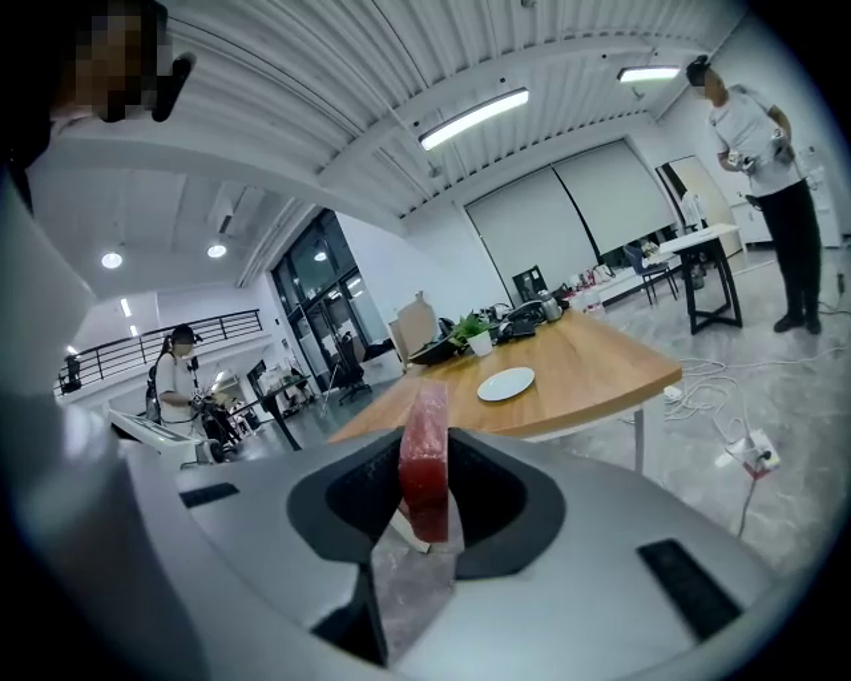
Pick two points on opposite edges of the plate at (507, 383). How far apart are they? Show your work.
Physical span ≈ 15.7 cm
Opposite edges: (477, 395), (535, 375)
Span in pixels = √((535 - 477)² + (395 - 375)²) = 61 px
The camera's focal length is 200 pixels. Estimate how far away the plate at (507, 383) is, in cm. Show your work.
Depth = focal length × physical span / span in pixels = 200 × 15.7 / 61 = 51.5 cm
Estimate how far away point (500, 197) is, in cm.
296.8
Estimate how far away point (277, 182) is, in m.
1.349
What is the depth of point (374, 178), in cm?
218.8
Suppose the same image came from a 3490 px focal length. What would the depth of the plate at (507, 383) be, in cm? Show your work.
Depth = focal length × physical span / span in pixels = 3490 × 15.7 / 61 = 898.2 cm
